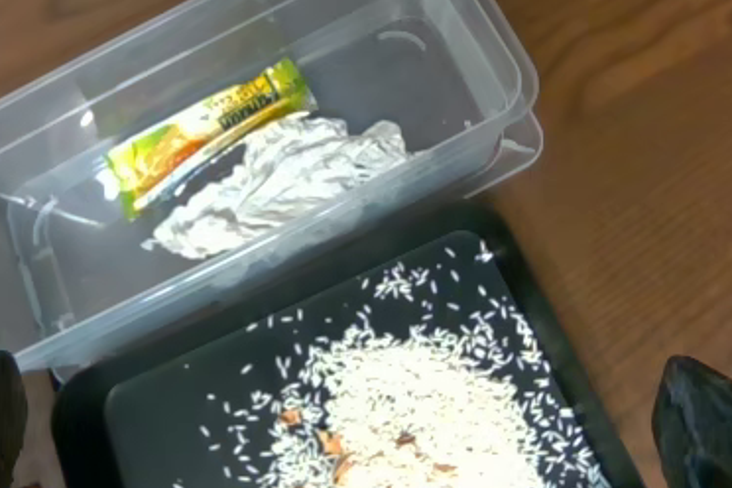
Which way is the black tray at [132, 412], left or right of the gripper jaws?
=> left
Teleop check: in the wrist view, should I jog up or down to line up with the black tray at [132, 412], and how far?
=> down 21.2 centimeters
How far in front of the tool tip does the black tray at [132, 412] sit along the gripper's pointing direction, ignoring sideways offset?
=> 21.1 centimeters
